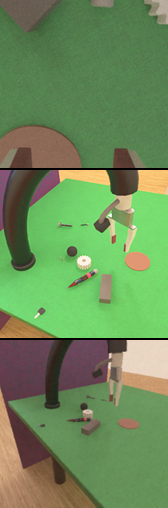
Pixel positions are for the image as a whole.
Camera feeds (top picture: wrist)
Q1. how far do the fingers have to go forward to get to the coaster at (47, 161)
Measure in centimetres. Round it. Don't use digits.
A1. Nine centimetres.

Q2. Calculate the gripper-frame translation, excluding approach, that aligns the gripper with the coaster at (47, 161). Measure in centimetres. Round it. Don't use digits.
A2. Left by three centimetres and down by six centimetres.

